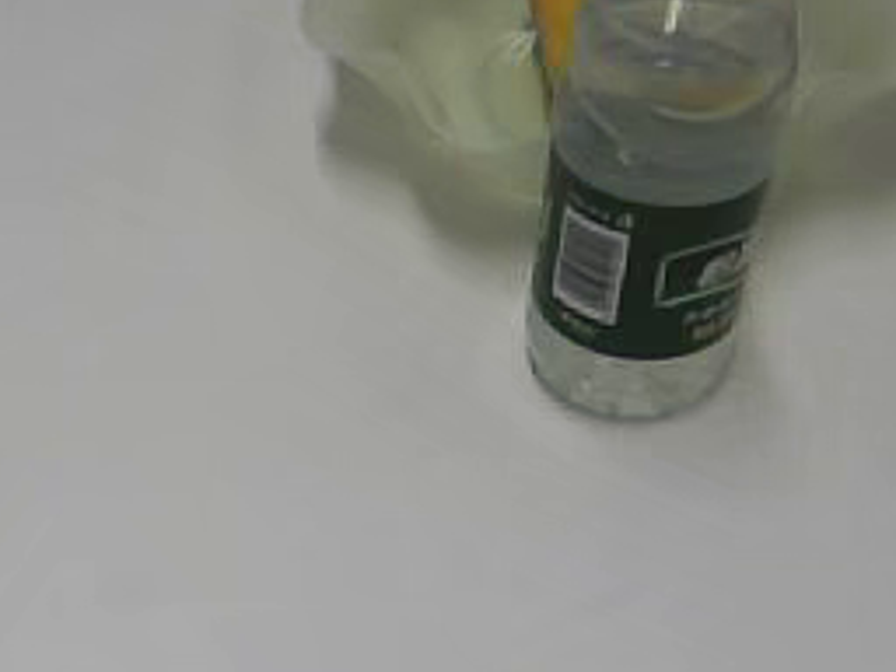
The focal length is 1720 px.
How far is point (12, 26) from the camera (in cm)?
63.3
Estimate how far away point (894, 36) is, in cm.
54.8
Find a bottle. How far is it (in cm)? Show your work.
Pixel: (673, 99)
Edges: (570, 72), (781, 120)
Span in pixels = √((781 − 570)² + (120 − 72)²) = 216 px
Actual span ≈ 5.3 cm
Depth = focal length × actual span ÷ span in pixels = 1720 × 5.3 ÷ 216 = 42.2 cm
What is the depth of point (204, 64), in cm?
61.4
